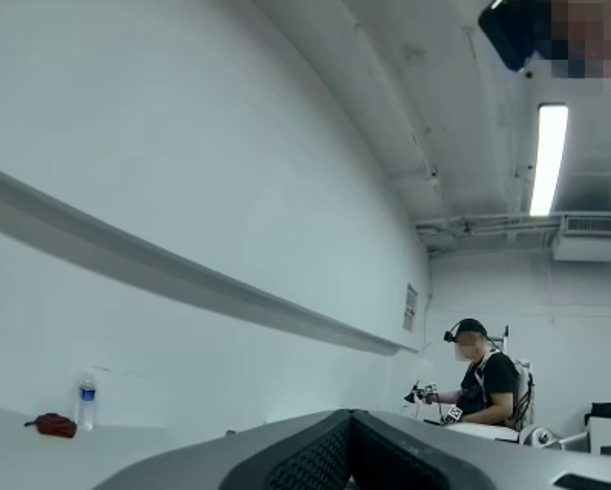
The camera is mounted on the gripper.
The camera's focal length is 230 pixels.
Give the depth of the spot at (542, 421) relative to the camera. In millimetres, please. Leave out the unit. 1141
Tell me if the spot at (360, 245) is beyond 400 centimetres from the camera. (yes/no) no
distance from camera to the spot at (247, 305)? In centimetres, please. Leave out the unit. 101.2
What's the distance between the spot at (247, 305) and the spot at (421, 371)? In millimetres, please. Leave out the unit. 2406
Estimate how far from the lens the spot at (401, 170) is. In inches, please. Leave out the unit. 75.9
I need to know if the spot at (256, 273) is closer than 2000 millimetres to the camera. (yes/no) yes
